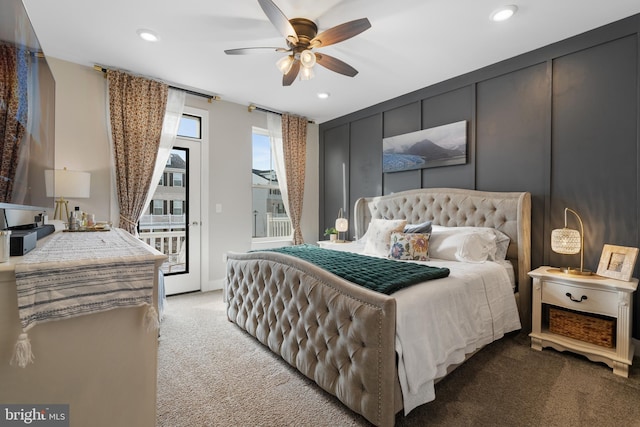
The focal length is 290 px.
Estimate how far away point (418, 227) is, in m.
3.130
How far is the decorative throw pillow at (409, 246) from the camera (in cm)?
285.9
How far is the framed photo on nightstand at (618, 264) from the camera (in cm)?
224.2
